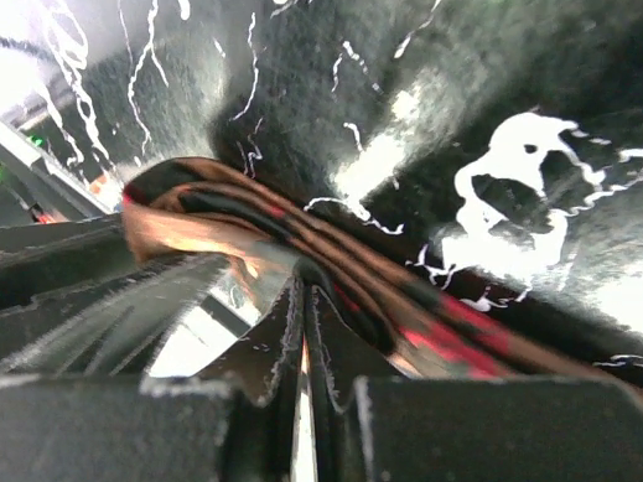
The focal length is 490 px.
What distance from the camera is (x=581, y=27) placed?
0.219ft

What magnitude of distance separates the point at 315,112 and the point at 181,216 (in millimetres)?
57

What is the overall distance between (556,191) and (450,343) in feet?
0.166

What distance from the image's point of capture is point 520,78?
3.03 inches

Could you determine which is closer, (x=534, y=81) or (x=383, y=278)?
(x=534, y=81)

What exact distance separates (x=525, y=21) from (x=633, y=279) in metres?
0.052

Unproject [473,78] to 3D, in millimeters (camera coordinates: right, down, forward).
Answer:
(26, -28, 82)

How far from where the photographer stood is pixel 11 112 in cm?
27.8

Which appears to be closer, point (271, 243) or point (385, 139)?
point (385, 139)

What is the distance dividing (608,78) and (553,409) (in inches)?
2.20

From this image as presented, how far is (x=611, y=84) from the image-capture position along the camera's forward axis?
69 millimetres

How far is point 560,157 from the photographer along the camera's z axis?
82 mm

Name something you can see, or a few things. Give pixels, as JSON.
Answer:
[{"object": "folded tie", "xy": [404, 309]}]

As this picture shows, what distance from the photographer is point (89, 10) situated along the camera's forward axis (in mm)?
145

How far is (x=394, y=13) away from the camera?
83mm

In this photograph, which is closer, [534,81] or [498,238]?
[534,81]

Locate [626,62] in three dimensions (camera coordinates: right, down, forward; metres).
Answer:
(0.042, -0.025, 0.066)

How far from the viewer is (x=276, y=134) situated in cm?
12.9
